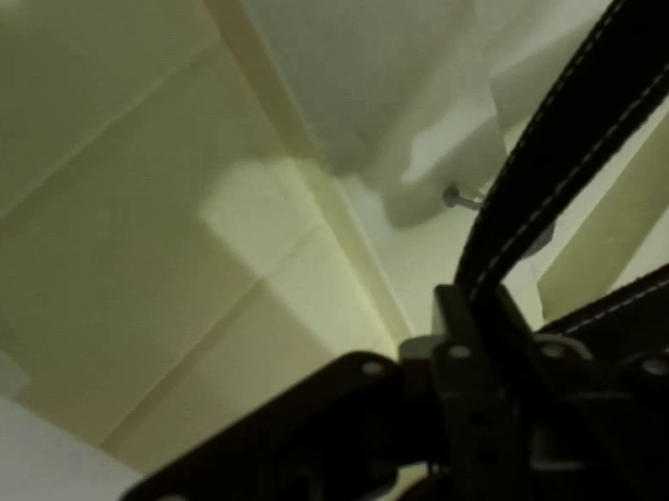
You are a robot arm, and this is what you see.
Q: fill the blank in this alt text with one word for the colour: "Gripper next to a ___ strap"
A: Black
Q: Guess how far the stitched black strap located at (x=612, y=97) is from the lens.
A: 0.139 meters.
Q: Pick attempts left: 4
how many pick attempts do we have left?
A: 4 pick attempts
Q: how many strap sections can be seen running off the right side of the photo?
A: There are two strap sections.
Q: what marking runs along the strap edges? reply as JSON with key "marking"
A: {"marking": "light dashed stitching"}
